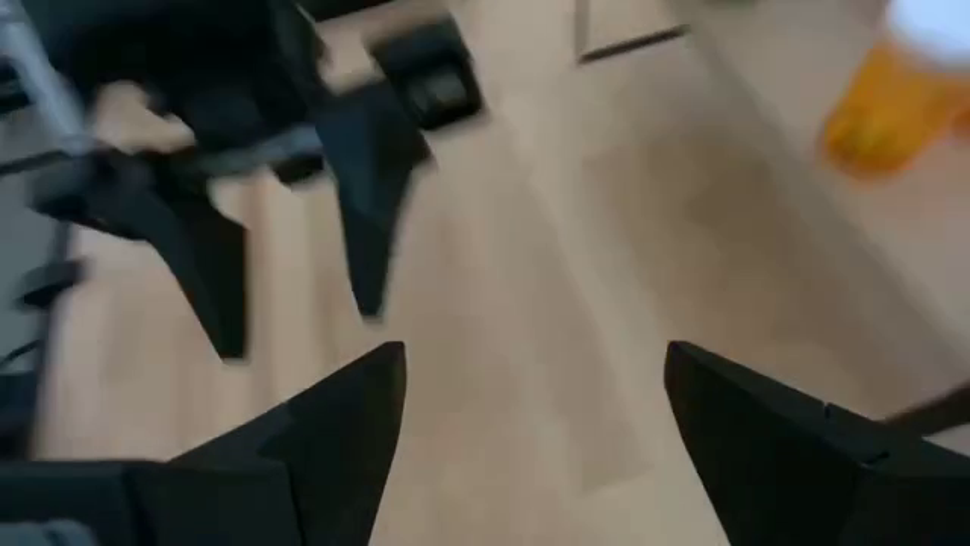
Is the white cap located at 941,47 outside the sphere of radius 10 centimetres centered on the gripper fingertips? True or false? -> true
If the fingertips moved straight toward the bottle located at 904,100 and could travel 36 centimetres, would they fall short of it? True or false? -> false
